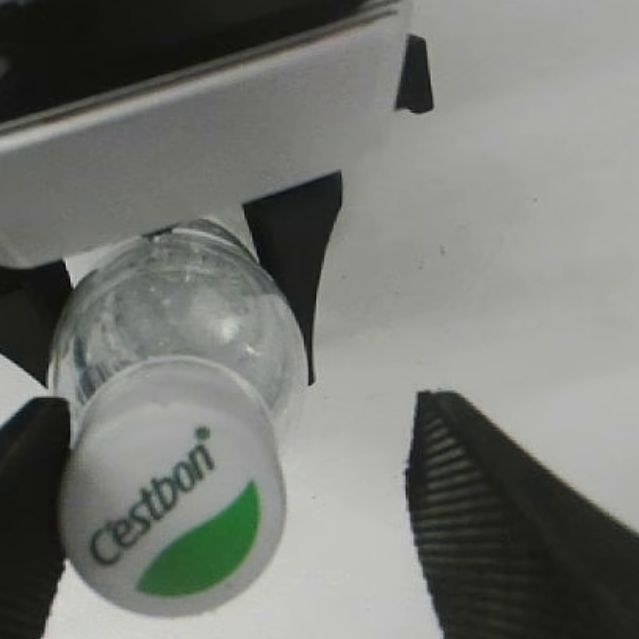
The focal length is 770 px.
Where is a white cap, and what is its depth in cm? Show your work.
Position in the image: (174, 503)
Opposite edges: (173, 357), (173, 614)
Size in the image = 614 − 357 = 257 px
Actual size ≈ 3.4 cm
Depth = focal length × actual size ÷ size in the image = 770 × 3.4 ÷ 257 = 10.2 cm
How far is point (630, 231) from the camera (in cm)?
28.0
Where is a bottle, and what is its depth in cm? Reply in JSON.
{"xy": [180, 367], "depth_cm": 10.8}
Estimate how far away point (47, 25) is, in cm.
9.9
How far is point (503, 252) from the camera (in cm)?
27.9
